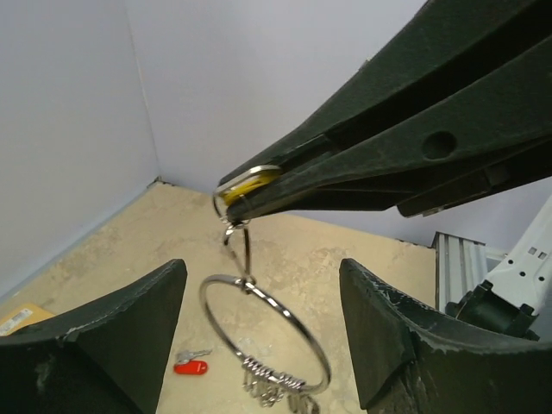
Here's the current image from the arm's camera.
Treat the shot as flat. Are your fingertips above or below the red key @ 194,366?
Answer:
above
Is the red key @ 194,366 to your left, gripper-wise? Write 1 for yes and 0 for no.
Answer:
1
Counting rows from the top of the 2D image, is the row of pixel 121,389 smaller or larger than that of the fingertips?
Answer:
larger
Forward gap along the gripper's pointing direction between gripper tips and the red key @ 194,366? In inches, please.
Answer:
3 inches
